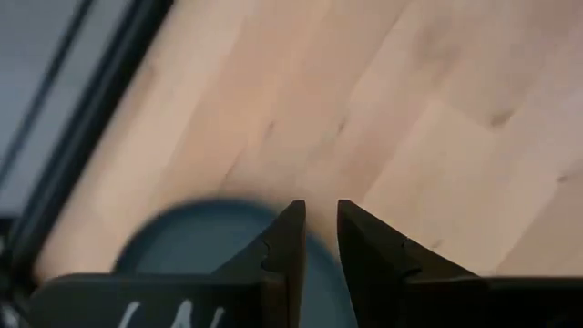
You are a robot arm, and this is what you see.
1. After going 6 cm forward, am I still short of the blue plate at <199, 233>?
Yes
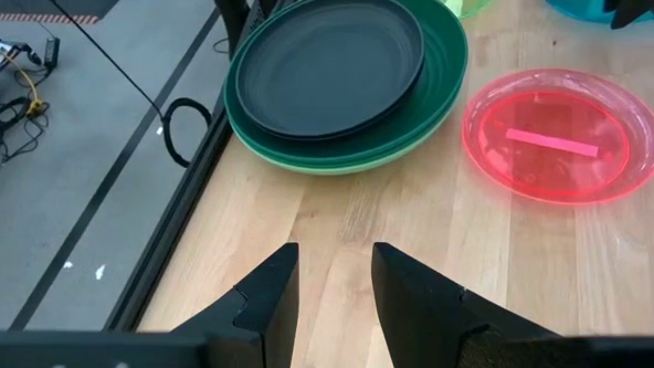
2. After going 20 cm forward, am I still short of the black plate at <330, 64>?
Yes
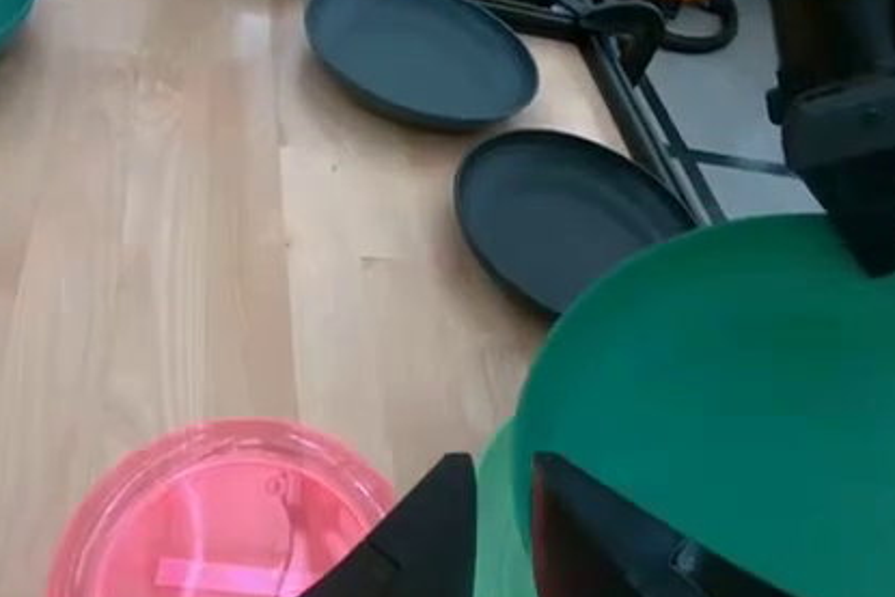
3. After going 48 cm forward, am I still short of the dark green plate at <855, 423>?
No
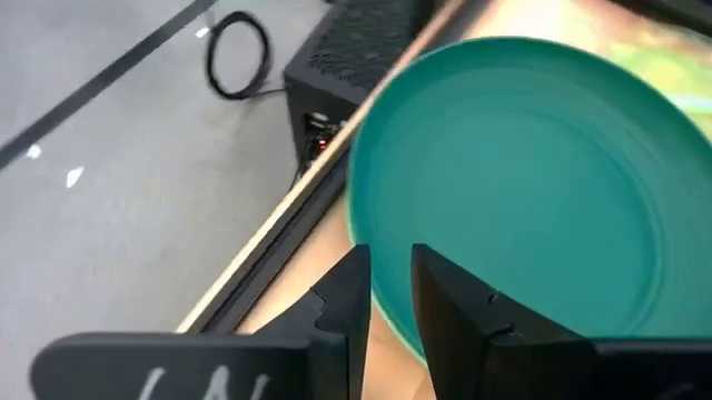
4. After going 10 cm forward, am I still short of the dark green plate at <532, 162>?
Yes
